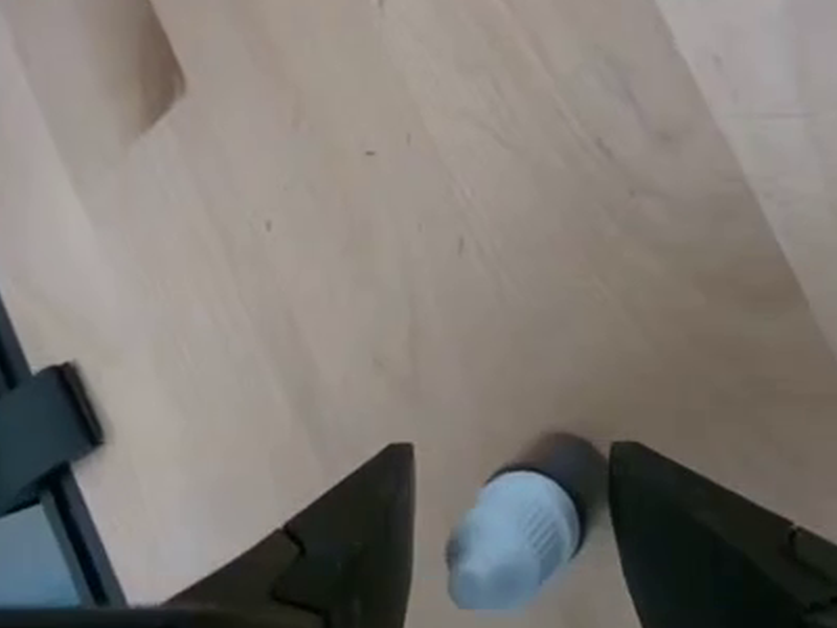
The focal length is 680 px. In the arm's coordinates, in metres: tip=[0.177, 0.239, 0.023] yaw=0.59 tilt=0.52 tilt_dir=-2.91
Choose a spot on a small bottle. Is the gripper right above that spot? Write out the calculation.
Small bottle: at (513, 539)
Spot straight below the gripper: (510, 470)
Error right in the picture: about 0.007 m
Error up in the picture: about -0.004 m
Picture right, in the arm's axes = (cos(yaw), sin(yaw)) = (cos(0.59), sin(0.59)) = (0.831, 0.556)
Picture up, in the arm's axes = (-sin(yaw), cos(yaw)) = (-0.556, 0.831)
Move = error right * picture right + error up * picture up = 0.007 * (0.831, 0.556) + (-0.004) * (-0.556, 0.831) = (0.008, 0.001) m
New position = tip + move = (0.177, 0.239) + (0.008, 0.001) = (0.185, 0.240) m
Distance to move = sqrt(0.008^2 + 0.001^2) = 0.008 m
Lined up (within 0.02 m)? 0.008 < 0.02, so yes
